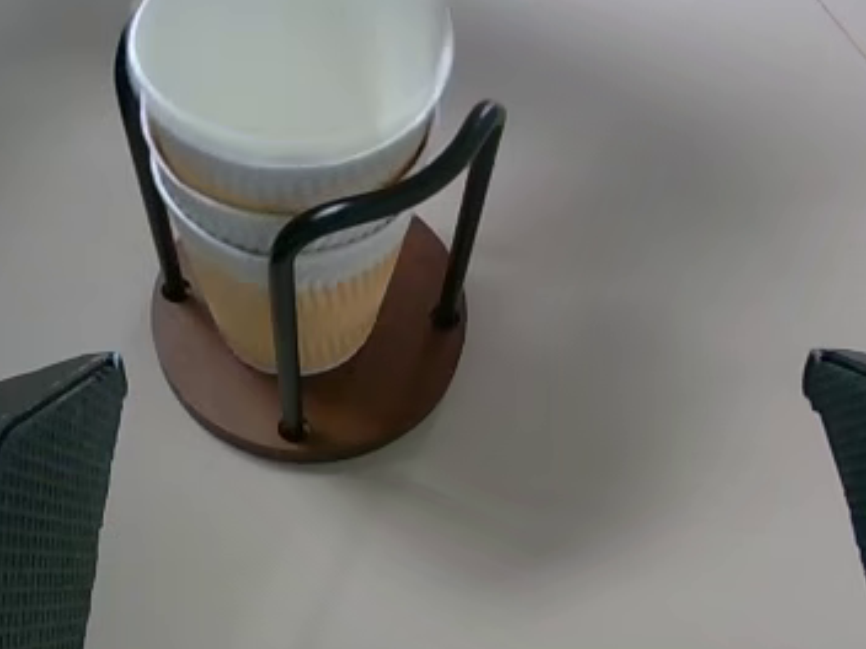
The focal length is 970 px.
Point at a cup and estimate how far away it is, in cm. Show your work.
Pixel: (291, 47)
Edges: (131, 70), (448, 70)
Apparent span = 448 - 131 = 317 px
Real span ≈ 6.6 cm
Distance from the camera = focal length · real span / apparent span = 970 · 6.6 / 317 = 20.2 cm
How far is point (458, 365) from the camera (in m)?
0.33
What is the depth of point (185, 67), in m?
0.20
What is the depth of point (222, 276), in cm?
24.4
